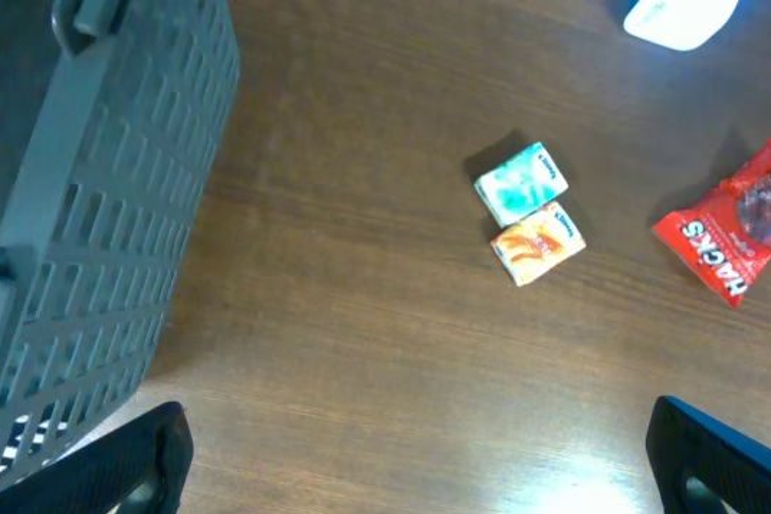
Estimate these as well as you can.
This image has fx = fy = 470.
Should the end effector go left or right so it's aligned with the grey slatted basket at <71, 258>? left
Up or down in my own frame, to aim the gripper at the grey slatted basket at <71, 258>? down
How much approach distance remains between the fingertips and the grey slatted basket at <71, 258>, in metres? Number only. 0.131
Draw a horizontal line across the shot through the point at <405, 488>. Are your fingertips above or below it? above
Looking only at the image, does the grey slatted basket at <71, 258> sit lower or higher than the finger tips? higher
